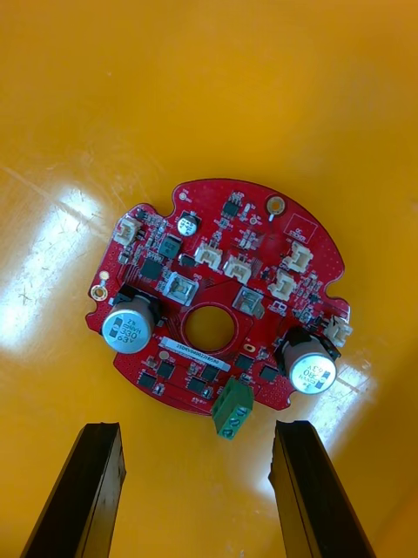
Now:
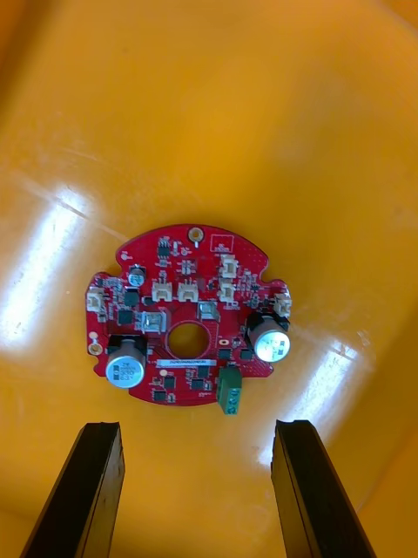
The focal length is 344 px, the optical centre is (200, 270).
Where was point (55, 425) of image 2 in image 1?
out of view
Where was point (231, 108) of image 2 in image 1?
[207, 55]
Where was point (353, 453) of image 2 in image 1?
hidden
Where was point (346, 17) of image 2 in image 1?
out of view
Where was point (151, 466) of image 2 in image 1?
hidden
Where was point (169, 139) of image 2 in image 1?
[128, 89]
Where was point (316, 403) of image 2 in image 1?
hidden
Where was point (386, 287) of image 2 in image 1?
[396, 295]
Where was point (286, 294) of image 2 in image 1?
moved
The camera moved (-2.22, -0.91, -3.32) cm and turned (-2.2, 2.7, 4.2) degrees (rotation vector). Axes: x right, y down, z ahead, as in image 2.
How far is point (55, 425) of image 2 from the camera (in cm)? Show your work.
Same point in image 1: out of view, so can't triangulate
Estimated depth ≈ 16.5 cm
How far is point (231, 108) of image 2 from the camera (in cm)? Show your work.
Same point in image 1: (207, 55)
Lens distortion: small
Without the rotation = (207, 55) rotated by (2.2, -2.7, -4.2) degrees = (174, 37)
Parallax in y = 37 - 108 = -71 px
Pixels from centre = 37 - 270 = -233 px
Depth = (focal length × move down - pixels from centre × move ahead) / parallax = (344 × (-0.91) - (-233) × (-3.32)) / (-71) = (-313.04 - 773.56) / (-71) = -1086.6 / (-71) = 15.3 cm
